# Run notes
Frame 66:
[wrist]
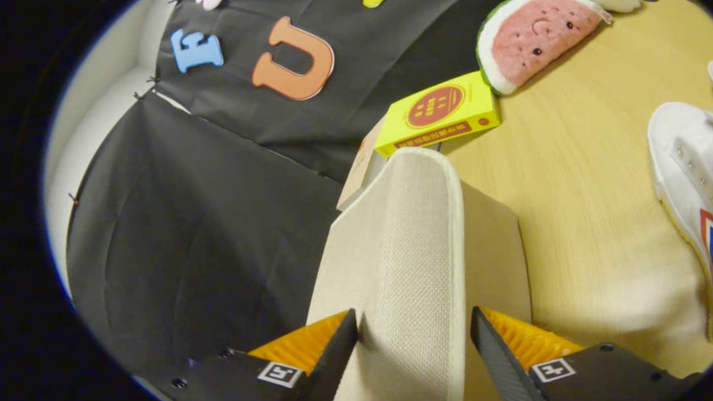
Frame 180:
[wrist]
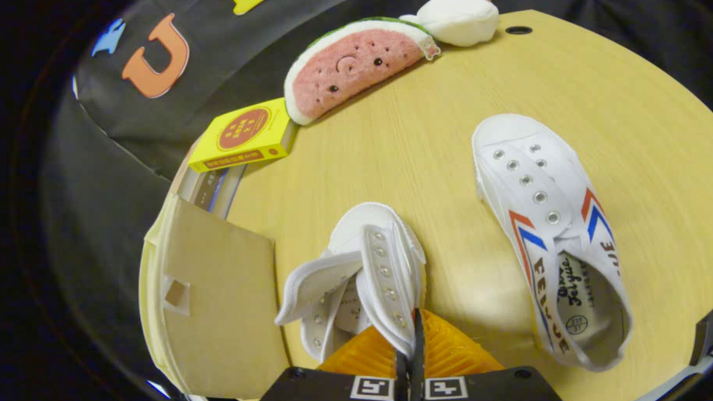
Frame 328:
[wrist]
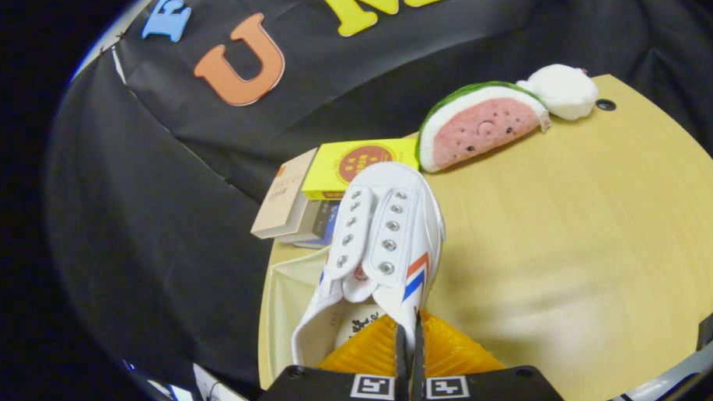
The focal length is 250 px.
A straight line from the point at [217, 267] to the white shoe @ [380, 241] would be 0.965 m long.
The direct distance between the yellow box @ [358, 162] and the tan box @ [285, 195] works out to 0.218 m.
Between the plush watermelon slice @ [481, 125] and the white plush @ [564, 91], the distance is 0.210 m.
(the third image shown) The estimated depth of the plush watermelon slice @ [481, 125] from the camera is 0.415 m.
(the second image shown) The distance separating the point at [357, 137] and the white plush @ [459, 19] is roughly 0.287 m.
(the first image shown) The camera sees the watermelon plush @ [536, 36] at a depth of 0.230 m.
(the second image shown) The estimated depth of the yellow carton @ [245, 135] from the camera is 0.476 m.
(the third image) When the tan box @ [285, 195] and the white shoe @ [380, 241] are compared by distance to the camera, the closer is the white shoe.
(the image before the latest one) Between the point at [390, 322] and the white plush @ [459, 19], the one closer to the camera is the point at [390, 322].
